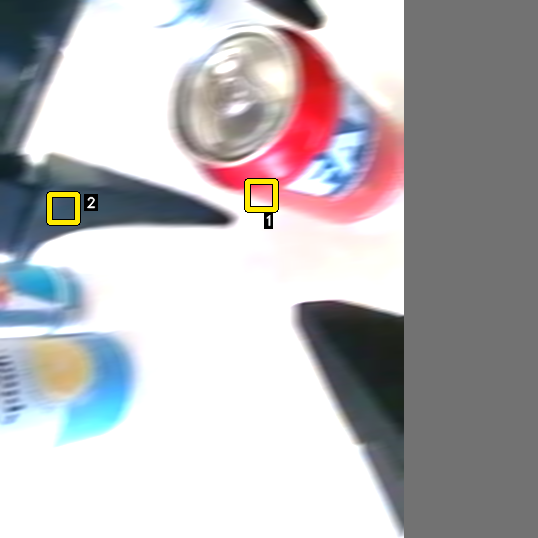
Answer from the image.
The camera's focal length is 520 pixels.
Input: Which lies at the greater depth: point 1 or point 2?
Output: Point 1 is more distant.
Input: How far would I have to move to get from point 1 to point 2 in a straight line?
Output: roughly 7.5 cm
